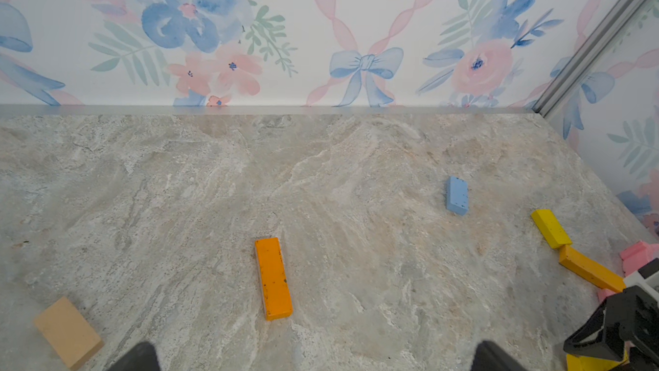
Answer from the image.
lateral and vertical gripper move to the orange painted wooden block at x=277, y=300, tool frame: left: 4.4 centimeters, then down: 19.2 centimeters
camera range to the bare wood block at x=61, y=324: 30.1 centimeters
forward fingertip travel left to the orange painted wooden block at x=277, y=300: 19.3 centimeters
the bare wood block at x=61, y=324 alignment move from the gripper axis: left: 23.5 centimeters, then down: 16.9 centimeters
